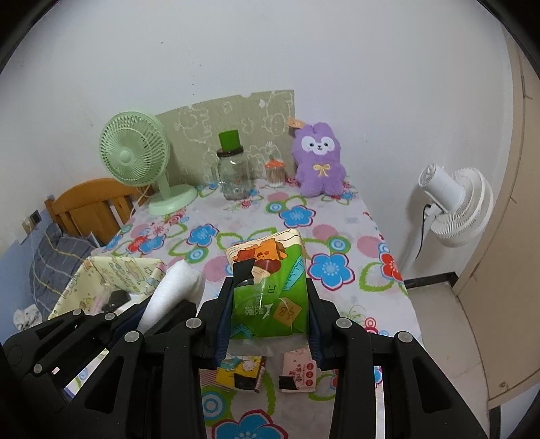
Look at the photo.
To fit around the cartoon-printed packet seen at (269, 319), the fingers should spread 3.8 cm.
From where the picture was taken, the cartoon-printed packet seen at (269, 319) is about 9.4 cm away.
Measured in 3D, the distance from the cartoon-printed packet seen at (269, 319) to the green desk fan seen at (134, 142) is 50.3 cm.
